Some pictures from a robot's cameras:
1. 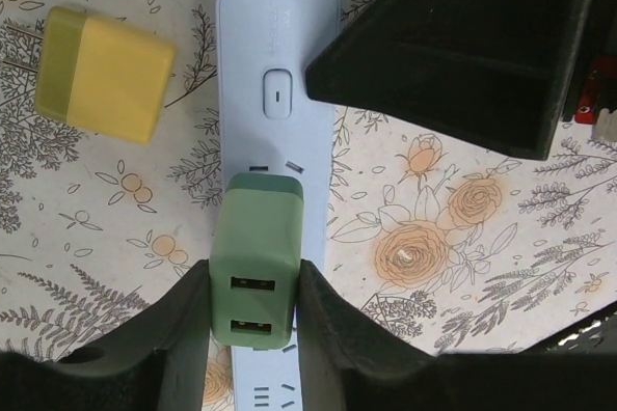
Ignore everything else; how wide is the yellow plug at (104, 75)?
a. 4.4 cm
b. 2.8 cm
a
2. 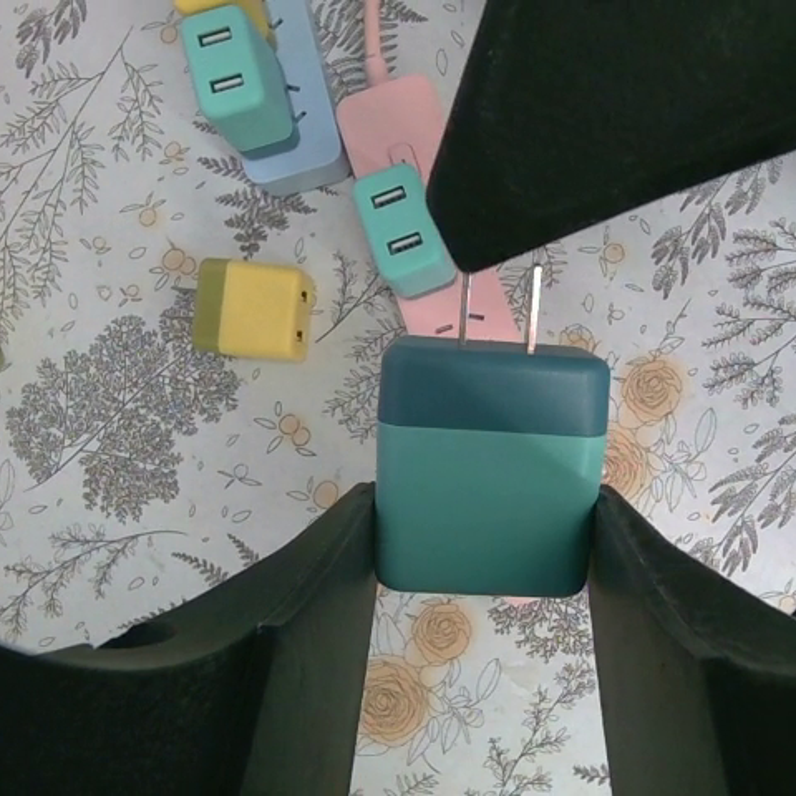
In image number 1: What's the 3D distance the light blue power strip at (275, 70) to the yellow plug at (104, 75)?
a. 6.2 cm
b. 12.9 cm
a
